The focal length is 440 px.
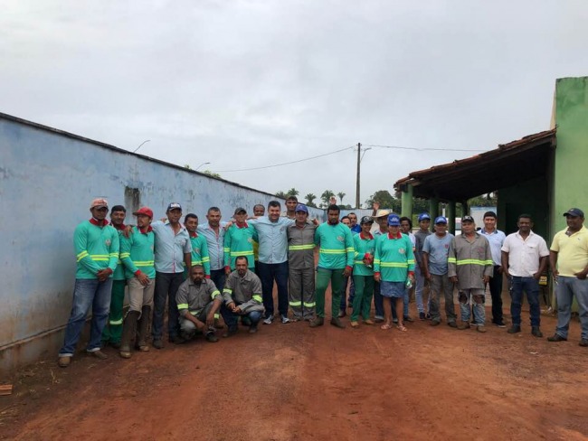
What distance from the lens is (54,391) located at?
14.3ft

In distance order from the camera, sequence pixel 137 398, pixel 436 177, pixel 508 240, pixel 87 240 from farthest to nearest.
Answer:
pixel 436 177 → pixel 508 240 → pixel 87 240 → pixel 137 398

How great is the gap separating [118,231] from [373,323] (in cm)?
400

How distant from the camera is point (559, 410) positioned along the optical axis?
12.7 ft

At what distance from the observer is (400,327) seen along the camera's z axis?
6625 mm

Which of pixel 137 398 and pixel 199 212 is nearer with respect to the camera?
pixel 137 398

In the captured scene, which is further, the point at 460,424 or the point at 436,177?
the point at 436,177

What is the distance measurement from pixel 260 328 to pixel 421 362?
243 centimetres

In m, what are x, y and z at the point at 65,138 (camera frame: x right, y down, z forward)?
(-2.84, -1.02, 5.53)

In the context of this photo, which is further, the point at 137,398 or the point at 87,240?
the point at 87,240

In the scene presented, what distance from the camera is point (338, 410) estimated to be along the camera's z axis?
3.84 metres

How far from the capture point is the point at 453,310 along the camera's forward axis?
696 centimetres

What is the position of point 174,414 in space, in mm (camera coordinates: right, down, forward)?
(-1025, 1660, 3801)

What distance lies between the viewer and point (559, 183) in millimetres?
8086

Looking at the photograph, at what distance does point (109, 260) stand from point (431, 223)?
38.5 ft

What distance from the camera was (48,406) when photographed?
159 inches

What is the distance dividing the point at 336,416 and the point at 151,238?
3.31 m

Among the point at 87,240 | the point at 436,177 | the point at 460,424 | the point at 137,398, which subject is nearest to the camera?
the point at 460,424

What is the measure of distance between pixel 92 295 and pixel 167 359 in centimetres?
115

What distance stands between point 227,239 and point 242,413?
3.27 metres

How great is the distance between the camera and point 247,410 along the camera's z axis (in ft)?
12.6

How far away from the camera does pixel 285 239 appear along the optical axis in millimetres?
6902

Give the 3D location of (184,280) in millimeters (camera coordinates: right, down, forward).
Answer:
(-1521, 839, 6199)
